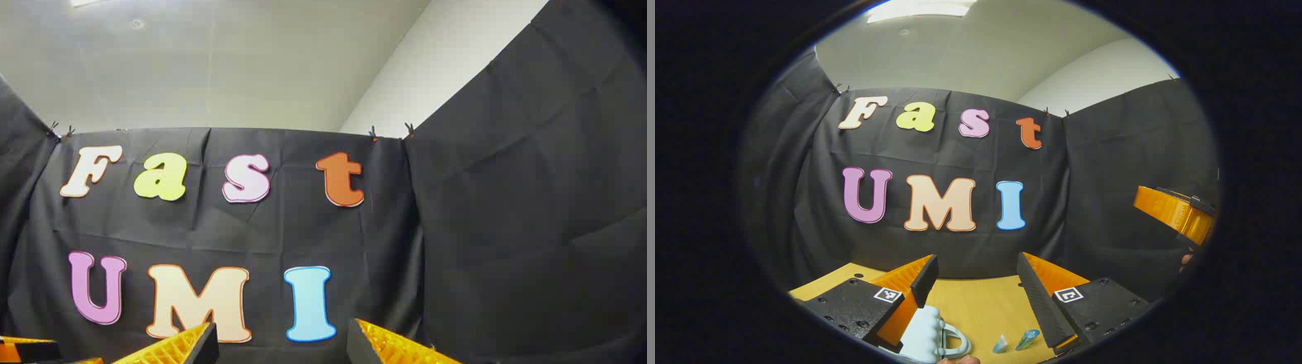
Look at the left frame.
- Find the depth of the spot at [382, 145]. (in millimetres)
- That's 1330 millimetres.
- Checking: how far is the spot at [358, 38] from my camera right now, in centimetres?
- About 202.8 centimetres.
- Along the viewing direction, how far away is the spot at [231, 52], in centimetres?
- Estimated at 201.4 centimetres.
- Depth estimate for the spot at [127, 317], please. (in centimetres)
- It's 59.6 centimetres away.
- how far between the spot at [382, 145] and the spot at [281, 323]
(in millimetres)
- It comes to 1033 millimetres.
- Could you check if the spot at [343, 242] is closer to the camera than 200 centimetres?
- Yes.
